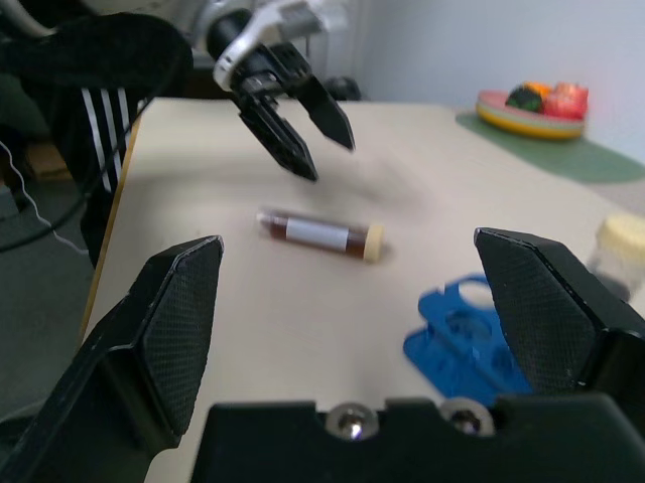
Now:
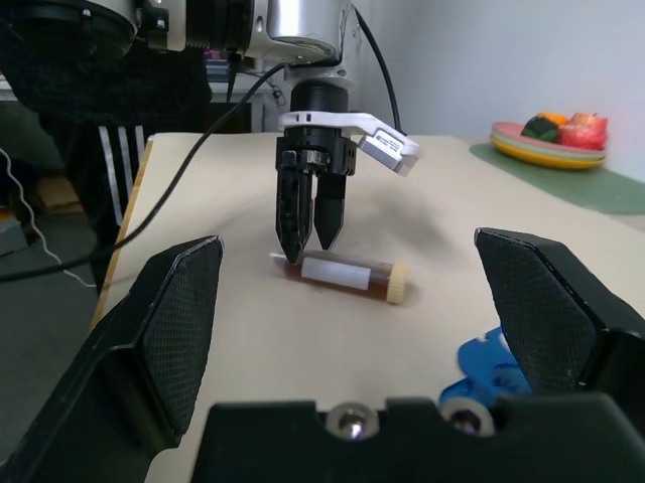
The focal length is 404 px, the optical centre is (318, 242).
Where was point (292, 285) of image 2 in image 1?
[278, 245]
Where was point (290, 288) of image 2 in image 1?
[276, 249]
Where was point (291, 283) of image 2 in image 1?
[277, 243]
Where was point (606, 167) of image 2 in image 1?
[585, 138]
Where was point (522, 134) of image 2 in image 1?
[506, 103]
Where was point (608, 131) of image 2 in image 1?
[588, 101]
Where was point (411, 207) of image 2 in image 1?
[393, 175]
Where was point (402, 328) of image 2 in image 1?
[376, 284]
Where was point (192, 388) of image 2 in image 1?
on the gripper
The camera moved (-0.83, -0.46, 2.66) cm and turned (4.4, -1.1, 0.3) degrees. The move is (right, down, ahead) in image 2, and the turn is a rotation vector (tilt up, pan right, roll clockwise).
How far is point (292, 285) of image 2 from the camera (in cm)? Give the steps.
Match in image 1: (278, 245)
Lens distortion: small
With the camera's turn undone = (278, 245) rotated by (-4.4, 1.1, -0.3) degrees = (286, 276)
Parallax in y = 276 − 285 = -9 px, too small to triangulate
Estimated depth ≈ 33.3 cm
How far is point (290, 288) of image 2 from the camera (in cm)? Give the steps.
Match in image 1: (276, 249)
Lens distortion: small
With the camera's turn undone = (276, 249) rotated by (-4.4, 1.1, -0.3) degrees = (284, 280)
Parallax in y = 280 − 288 = -8 px, too small to triangulate
Estimated depth ≈ 32.9 cm
